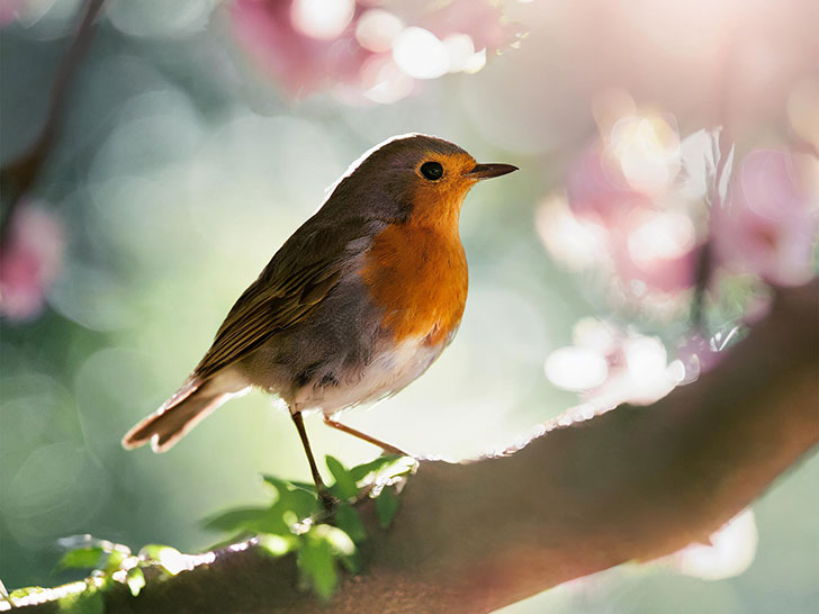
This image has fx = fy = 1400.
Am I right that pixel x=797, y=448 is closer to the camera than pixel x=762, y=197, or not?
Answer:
Yes.
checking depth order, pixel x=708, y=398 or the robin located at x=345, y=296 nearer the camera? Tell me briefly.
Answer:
Should be pixel x=708, y=398.
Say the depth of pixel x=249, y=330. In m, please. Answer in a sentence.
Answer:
That's 0.380 meters.
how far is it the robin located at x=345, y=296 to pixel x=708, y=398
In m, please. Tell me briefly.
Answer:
Roughly 0.106 meters.
